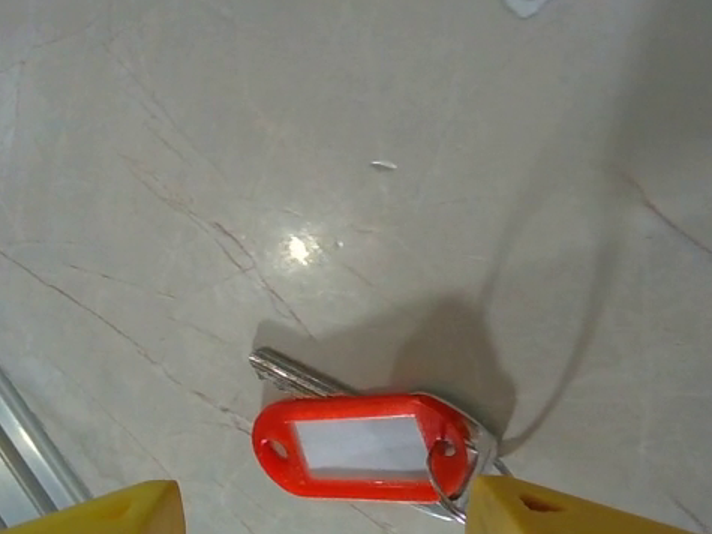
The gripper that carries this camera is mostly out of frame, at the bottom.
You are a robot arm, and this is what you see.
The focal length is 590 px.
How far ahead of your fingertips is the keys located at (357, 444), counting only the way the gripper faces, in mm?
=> The forward distance from the fingertips along the approach axis to the keys located at (357, 444) is 26 mm.
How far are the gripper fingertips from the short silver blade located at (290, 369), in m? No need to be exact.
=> From the end effector fingertips to the short silver blade located at (290, 369) it is 0.04 m.
